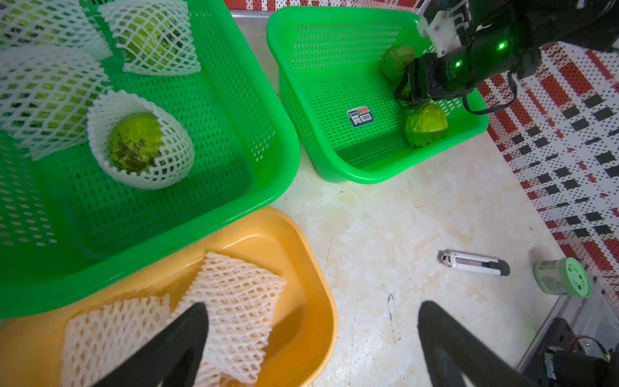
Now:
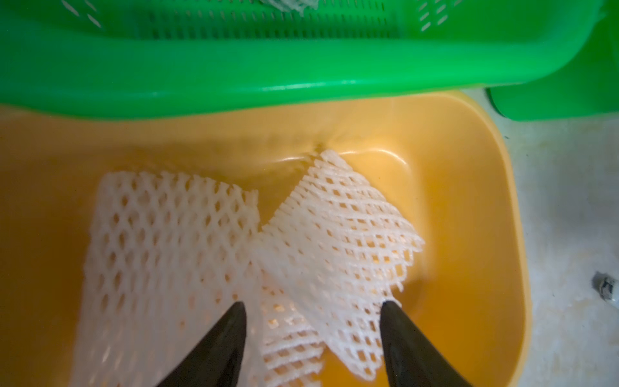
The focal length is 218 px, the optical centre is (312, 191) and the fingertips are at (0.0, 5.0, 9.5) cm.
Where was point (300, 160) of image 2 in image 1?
[197, 262]
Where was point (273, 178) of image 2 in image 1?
[180, 280]
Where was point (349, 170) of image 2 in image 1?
[227, 258]
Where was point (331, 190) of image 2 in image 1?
[215, 276]
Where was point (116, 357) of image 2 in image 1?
out of view
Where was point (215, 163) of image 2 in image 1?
[139, 286]
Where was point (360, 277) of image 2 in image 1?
[238, 321]
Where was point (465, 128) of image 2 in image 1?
[276, 220]
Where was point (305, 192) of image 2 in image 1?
[199, 282]
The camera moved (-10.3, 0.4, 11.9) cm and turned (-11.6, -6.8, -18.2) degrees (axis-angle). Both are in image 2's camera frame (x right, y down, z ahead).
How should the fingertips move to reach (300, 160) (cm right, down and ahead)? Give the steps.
In image 1: (197, 262)
Lens distortion: small
With the camera's turn undone = (197, 262) rotated by (11.6, 6.8, 18.2) degrees = (222, 182)
Shift in x = 222 - 300 = -78 px
Pixels from centre = 222 - 312 = -90 px
Depth = (focal length · move right - pixels from centre · move ahead) / shift = (218 · (-10.3) - (-90) · 11.9) / (-78) = (-2245.4 - (-1071)) / (-78) = -1174.4 / (-78) = 15.1 cm
Right of the camera ≈ -0.9 cm
Down from the camera ≈ -2.0 cm
From the fingertips = (right, down, depth) - fingertips = (-0.9, -2.0, 15.1) - (0.0, 5.0, 9.5) = (-0.9, -7.0, 5.6) cm
Would closing now pinch that exact spot? no
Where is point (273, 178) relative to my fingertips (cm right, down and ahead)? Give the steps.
In image 1: (180, 280)
Lens distortion: small
With the camera's turn undone = (180, 280) rotated by (11.6, 6.8, 18.2) degrees = (205, 192)
Shift in x = 205 - 273 = -68 px
Pixels from centre = 205 - 312 = -107 px
Depth = (focal length · move right - pixels from centre · move ahead) / shift = (218 · (-10.3) - (-107) · 11.9) / (-68) = (-2245.4 - (-1273.3)) / (-68) = -972.1 / (-68) = 14.3 cm
Right of the camera = (x - centre x) · depth / focal length = (273 - 312) · 14.3 / 218 = -2.6 cm
Down from the camera = (y - centre y) · depth / focal length = (178 - 191) · 14.3 / 218 = -0.9 cm
From the fingertips = (right, down, depth) - fingertips = (-2.6, -0.9, 14.3) - (0.0, 5.0, 9.5) = (-2.6, -5.9, 4.8) cm
Would closing now pinch that exact spot? no
